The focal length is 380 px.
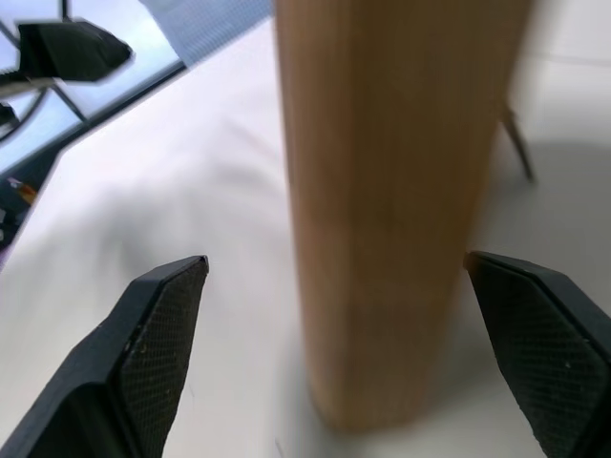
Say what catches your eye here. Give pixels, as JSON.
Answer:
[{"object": "thin prop leg", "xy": [516, 144]}]

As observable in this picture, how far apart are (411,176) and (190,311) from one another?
0.187 feet

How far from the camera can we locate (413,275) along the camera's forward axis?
0.079 meters

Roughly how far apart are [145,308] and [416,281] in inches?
2.12

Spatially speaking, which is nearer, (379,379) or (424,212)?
(424,212)

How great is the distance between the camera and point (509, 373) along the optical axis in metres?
0.080

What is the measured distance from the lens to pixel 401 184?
66mm

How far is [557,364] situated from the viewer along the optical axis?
0.067 meters

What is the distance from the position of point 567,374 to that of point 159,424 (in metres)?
0.073

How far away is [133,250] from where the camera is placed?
0.872 feet

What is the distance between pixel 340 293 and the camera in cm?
8.1

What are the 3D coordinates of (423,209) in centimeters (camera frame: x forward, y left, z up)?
(6.9, -2.3, 0.4)

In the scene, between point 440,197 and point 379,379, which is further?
point 379,379

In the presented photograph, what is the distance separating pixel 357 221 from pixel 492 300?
40mm

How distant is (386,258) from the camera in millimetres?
74

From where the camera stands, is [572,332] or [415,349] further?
[415,349]

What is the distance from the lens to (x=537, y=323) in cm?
7.1

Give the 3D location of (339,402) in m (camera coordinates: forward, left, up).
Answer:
(0.105, -0.011, -0.049)
